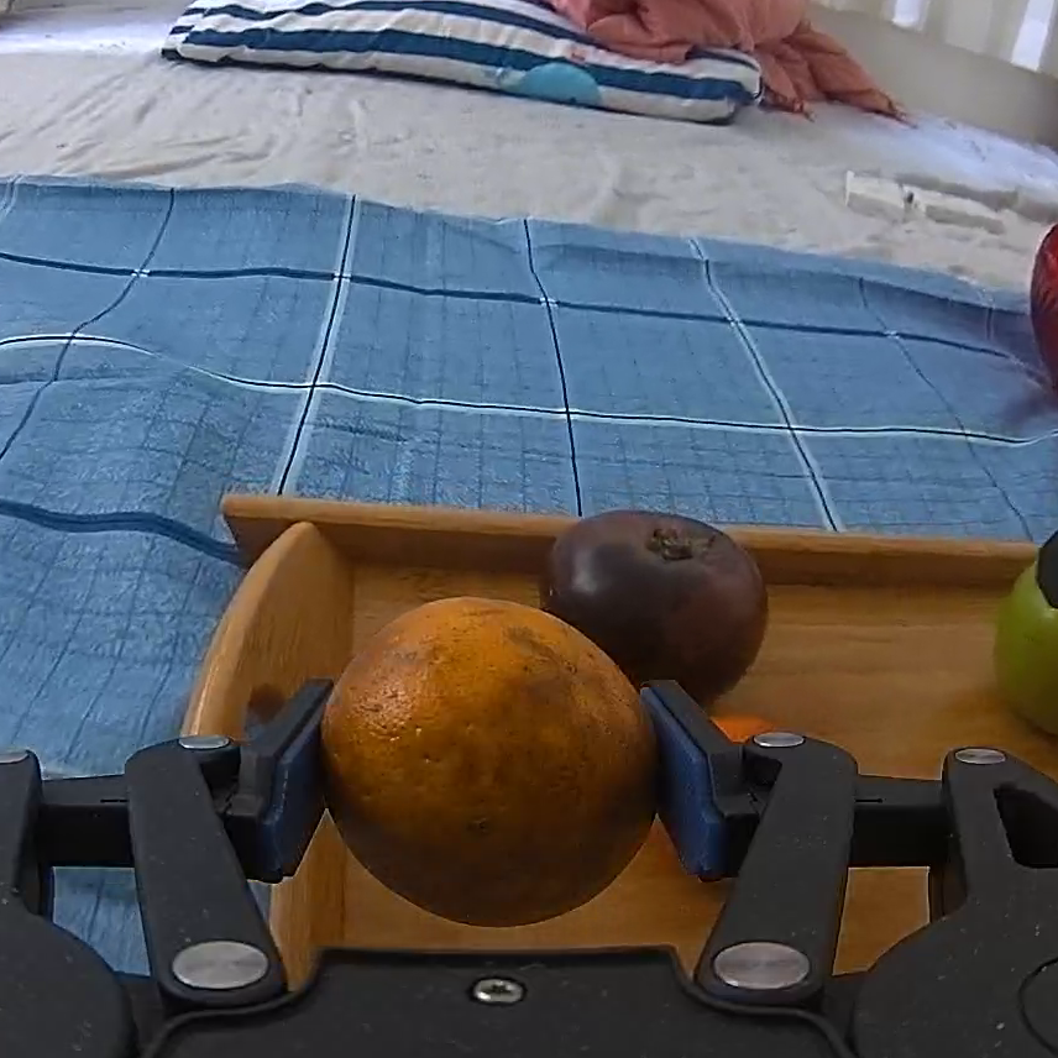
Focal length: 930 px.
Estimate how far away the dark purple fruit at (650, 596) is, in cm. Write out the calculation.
Actual span ≈ 6.3 cm
Opposite edges: (546, 563), (764, 633)
Span in pixels = √((764 − 546)² + (633 − 563)²) = 229 px
Distance from the camera = focal length × actual span ÷ span in pixels = 930 × 6.3 ÷ 229 = 25.6 cm
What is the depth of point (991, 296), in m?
0.594
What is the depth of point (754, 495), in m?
0.372
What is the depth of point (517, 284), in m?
0.496
